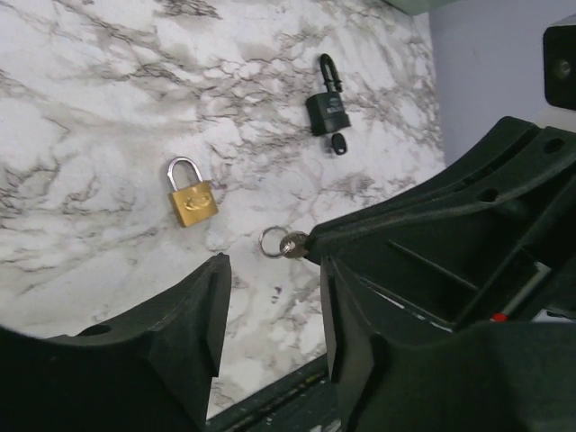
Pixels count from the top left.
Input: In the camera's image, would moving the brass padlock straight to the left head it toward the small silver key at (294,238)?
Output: no
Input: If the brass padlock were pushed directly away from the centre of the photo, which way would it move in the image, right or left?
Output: left
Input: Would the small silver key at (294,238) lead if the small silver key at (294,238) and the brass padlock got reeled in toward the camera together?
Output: yes
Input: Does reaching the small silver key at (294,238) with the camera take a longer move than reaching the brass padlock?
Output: no
